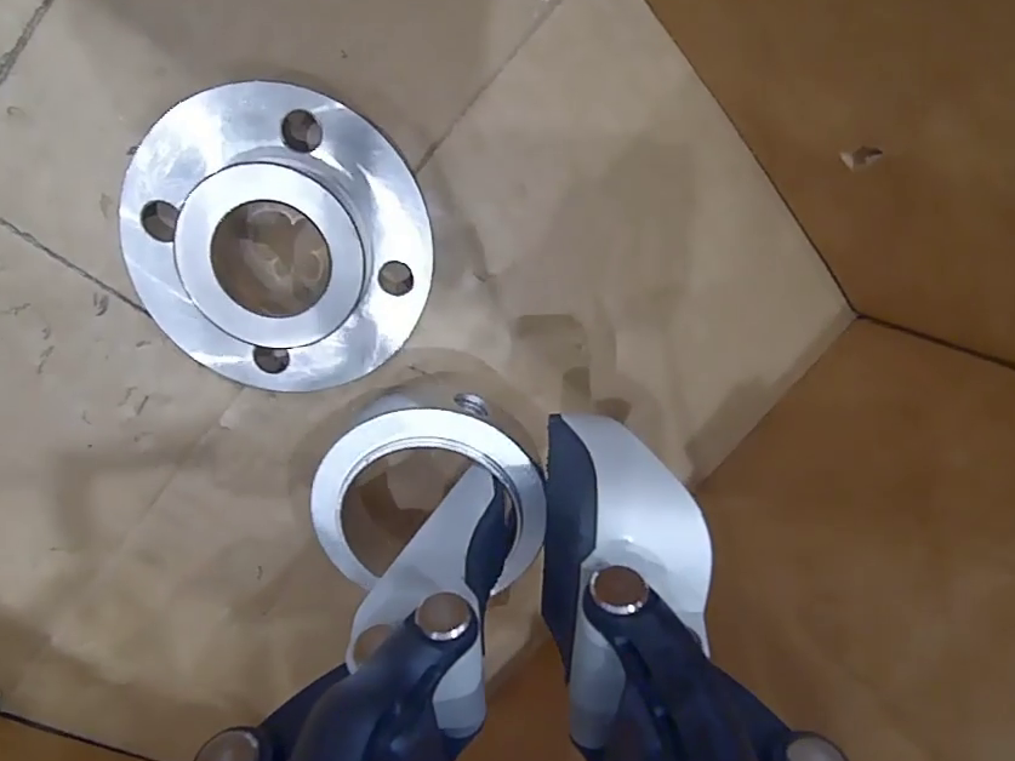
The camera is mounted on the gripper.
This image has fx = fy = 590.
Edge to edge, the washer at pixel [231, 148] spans 5.7 cm.
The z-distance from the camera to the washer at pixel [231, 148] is 10.7 cm.
